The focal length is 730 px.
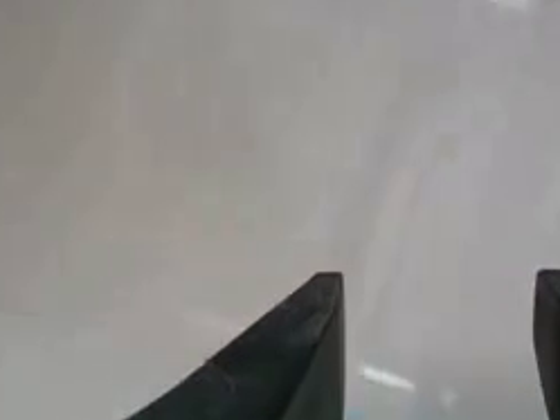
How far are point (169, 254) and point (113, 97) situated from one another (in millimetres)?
53

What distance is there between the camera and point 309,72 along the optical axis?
0.209m

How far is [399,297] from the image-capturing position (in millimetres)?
185

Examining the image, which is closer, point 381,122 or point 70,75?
point 381,122

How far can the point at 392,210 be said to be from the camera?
192 millimetres

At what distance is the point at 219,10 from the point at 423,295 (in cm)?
10.7

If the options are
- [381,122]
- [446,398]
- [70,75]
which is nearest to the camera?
[446,398]

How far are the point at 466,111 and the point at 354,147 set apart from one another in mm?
32

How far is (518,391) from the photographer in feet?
0.564

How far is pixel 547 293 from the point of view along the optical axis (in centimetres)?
9.5

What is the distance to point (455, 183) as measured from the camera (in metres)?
0.189

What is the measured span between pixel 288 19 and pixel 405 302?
0.091 metres

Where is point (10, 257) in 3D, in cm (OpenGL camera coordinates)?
(-7.6, -1.3, -21.8)

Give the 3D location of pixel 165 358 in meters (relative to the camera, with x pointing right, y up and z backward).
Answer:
(-0.029, -0.039, -0.198)

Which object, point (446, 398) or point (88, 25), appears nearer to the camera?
point (446, 398)

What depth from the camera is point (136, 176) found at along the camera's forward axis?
215 mm

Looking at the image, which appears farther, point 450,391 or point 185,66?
point 185,66

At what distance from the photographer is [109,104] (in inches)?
8.81

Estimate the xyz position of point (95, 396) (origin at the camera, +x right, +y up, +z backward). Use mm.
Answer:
(-48, -49, -200)

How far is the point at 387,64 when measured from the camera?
0.204 metres

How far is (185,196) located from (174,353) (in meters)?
0.043

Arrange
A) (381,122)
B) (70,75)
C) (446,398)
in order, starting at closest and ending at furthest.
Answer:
1. (446,398)
2. (381,122)
3. (70,75)

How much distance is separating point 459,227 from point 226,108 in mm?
76
